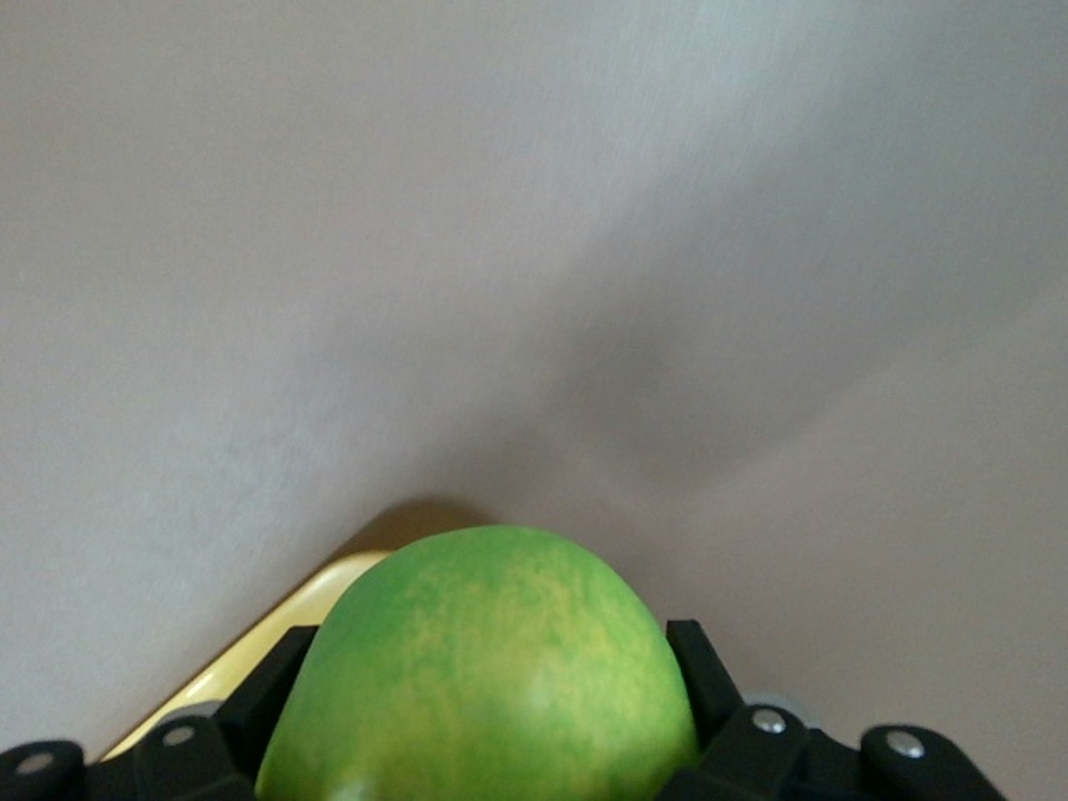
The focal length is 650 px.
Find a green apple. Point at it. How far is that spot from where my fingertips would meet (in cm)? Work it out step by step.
Where the fingertips would meet: pixel (495, 638), depth ≈ 16.4 cm
Green apple: pixel (491, 663), depth ≈ 10.4 cm
Forward = object depth - fingertip depth = 10.4 - 16.4 = -6.0 cm
Right of the fingertips ≈ 0.3 cm
Down from the fingertips ≈ -1.8 cm
Distance = √(forward² + right² + down²) = √((-6.0)² + 0.3² + (-1.8)²) = 6.3 cm
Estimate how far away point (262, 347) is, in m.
0.244
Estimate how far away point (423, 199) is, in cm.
22.8
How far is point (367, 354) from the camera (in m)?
0.243
